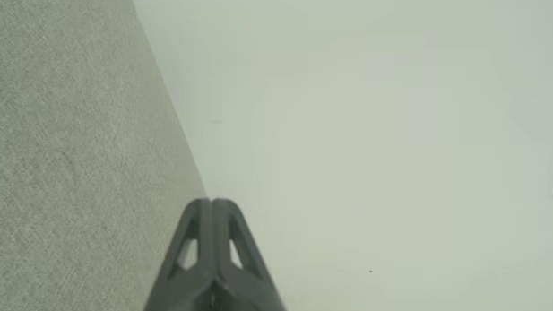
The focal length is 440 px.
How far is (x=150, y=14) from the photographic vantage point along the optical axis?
582mm

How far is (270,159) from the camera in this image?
27.88 inches

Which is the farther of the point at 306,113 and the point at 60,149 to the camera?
the point at 306,113

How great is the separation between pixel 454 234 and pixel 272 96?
1.135 feet

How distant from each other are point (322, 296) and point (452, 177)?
31.0cm

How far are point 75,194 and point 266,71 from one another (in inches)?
17.68

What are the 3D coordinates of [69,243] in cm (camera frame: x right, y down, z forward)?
(-10.4, 4.4, 20.5)

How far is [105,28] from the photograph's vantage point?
0.306 meters

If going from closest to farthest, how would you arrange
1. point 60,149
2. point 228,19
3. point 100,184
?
point 60,149 < point 100,184 < point 228,19

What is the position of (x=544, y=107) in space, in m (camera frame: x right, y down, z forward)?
(0.338, -0.059, 0.626)

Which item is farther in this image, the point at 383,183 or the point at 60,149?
the point at 383,183

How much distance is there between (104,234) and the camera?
239mm

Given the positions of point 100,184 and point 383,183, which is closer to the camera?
point 100,184

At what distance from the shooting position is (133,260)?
26.5 cm

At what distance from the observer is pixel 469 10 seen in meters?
0.595

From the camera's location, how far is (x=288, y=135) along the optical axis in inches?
27.12

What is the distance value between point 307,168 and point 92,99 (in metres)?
0.486

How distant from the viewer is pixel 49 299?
183mm

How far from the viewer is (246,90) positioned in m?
0.648

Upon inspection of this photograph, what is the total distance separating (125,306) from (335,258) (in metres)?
0.561

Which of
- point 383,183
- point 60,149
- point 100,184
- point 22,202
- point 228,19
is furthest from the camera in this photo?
point 383,183

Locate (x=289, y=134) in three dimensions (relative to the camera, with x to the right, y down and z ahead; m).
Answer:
(0.019, -0.031, 0.687)

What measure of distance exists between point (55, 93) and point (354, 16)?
1.532 ft
